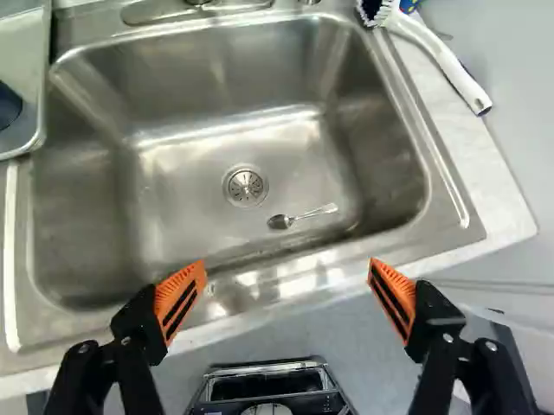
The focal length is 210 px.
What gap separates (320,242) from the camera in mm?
465

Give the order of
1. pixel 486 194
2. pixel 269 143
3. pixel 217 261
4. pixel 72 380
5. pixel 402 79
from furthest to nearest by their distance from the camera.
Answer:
pixel 269 143 > pixel 217 261 > pixel 402 79 > pixel 486 194 > pixel 72 380

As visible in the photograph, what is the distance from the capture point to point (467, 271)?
0.452 meters

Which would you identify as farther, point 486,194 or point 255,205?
point 255,205

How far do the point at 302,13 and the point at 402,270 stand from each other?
46.4 cm

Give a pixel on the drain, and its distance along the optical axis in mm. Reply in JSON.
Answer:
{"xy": [246, 185], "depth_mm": 496}

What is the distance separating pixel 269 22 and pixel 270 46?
38 millimetres

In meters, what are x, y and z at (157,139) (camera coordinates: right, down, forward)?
(-0.301, -0.179, 0.487)

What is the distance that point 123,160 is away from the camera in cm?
45.1

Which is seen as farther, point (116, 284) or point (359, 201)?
point (359, 201)

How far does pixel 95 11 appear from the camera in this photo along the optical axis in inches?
13.14

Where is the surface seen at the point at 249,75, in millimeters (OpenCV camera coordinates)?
(-74, -297, 438)

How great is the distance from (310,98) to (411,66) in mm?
232

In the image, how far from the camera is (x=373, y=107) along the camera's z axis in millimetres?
391

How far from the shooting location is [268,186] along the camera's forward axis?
1.638 feet

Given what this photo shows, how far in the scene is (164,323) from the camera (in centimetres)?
12.2

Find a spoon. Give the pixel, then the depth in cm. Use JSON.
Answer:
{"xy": [280, 220], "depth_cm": 48.0}

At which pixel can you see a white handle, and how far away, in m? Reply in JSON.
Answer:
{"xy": [443, 61], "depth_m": 0.345}

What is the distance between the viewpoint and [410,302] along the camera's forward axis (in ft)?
0.402

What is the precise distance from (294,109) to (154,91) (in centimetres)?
31.4
